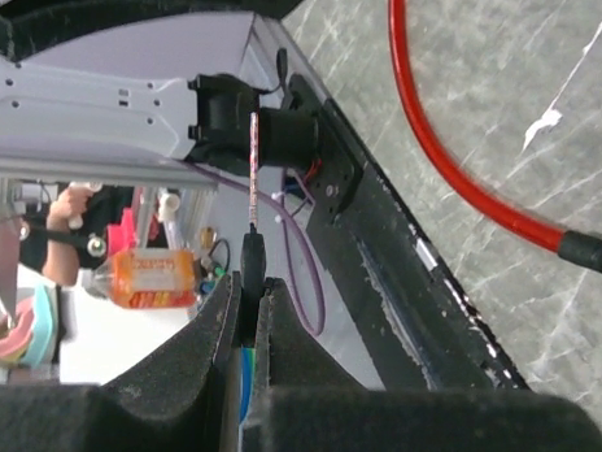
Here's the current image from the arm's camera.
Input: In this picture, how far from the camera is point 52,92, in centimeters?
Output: About 45.6 centimeters from the camera.
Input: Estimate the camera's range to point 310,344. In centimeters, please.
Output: 9.6 centimeters or so.
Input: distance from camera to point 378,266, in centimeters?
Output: 49.8 centimeters or so.
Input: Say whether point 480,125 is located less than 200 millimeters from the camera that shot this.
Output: Nope
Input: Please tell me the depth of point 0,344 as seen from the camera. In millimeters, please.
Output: Depth: 2926 millimeters.
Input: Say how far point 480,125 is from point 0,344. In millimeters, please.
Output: Looks like 3143 millimeters.
